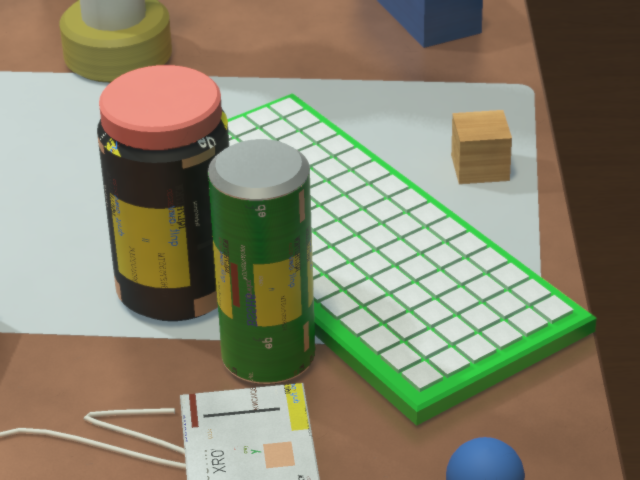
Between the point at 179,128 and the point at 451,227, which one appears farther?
the point at 451,227

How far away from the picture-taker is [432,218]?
1.052m

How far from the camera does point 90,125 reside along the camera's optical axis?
3.851 feet

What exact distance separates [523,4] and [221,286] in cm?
46.6

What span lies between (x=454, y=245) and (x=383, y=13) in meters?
0.312

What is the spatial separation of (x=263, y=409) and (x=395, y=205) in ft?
0.880

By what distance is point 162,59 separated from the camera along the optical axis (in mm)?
1224

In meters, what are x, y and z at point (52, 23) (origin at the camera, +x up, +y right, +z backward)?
(0.162, -0.200, -1.287)

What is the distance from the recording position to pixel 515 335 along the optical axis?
96.3cm

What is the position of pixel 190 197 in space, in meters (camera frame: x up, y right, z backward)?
(0.023, -0.071, -0.949)

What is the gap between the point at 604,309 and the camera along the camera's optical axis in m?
2.418

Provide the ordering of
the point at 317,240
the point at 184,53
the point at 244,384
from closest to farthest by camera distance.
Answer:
the point at 244,384 → the point at 317,240 → the point at 184,53

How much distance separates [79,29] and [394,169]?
0.861 feet

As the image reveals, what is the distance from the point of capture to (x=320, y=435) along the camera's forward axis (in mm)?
927

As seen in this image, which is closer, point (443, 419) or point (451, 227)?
point (443, 419)

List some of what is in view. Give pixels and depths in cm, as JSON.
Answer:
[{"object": "can", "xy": [263, 259], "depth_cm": 90.2}, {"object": "jar", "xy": [161, 188], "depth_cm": 94.1}]

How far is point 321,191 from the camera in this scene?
3.534 ft

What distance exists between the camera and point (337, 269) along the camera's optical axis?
1.014 m
